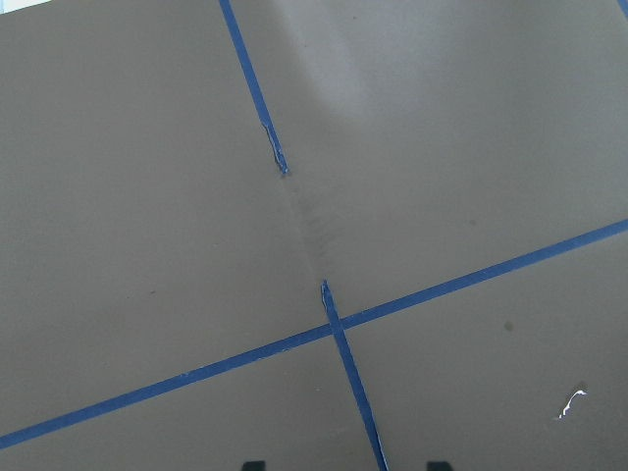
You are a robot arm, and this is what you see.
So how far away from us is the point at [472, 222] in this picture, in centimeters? 42.5 cm
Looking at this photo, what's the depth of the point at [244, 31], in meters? 0.463 m
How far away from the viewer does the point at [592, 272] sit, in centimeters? 41.6 cm
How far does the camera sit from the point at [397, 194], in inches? 16.9 in
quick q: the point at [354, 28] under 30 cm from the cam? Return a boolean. False
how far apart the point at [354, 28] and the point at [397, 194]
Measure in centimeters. 18.1 cm
